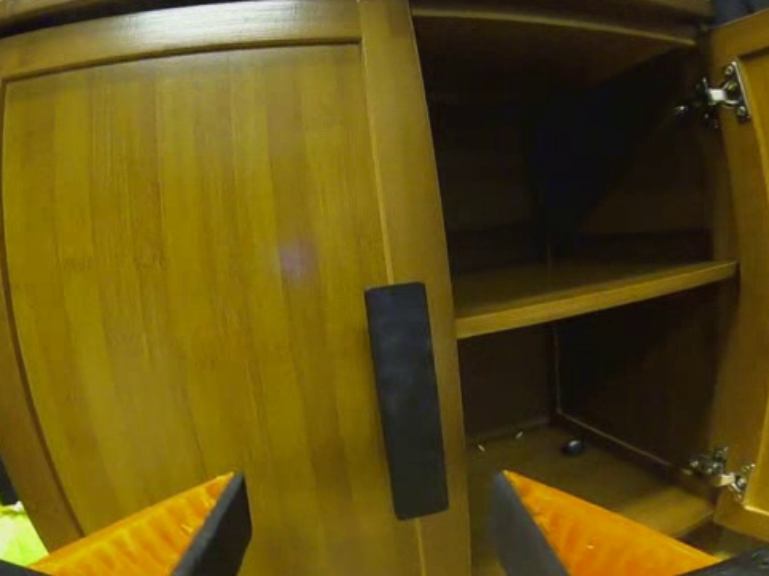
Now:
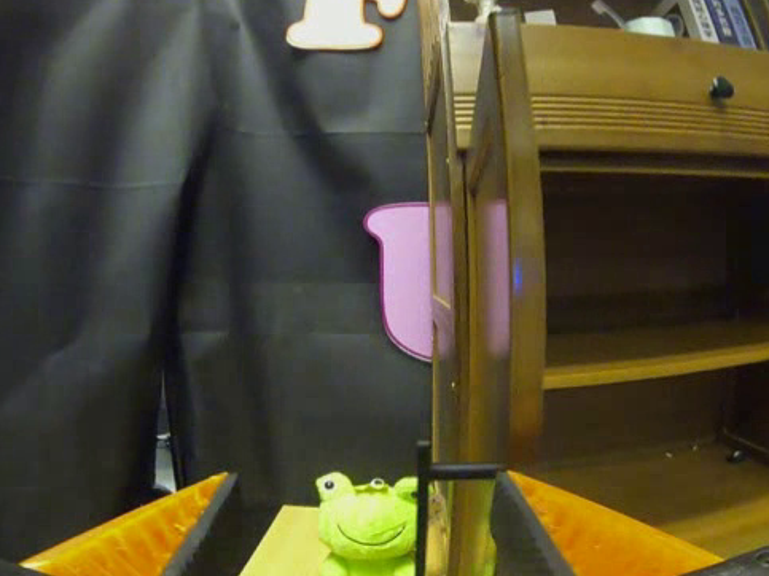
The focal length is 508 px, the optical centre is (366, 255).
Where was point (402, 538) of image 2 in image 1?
hidden
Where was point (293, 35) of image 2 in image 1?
out of view
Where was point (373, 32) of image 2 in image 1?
out of view
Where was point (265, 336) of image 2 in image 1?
out of view
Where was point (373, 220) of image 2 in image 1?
hidden
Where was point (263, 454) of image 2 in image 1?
out of view
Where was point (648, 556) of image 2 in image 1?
on the gripper
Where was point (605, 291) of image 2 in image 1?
hidden
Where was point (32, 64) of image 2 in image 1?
out of view
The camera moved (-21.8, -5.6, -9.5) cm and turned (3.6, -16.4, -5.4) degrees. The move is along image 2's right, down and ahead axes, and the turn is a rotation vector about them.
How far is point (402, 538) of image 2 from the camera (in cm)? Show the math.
In image 1: hidden, so can't triangulate
Depth: about 46.4 cm
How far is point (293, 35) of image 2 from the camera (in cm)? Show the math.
In image 1: out of view, so can't triangulate
Depth: about 73.4 cm
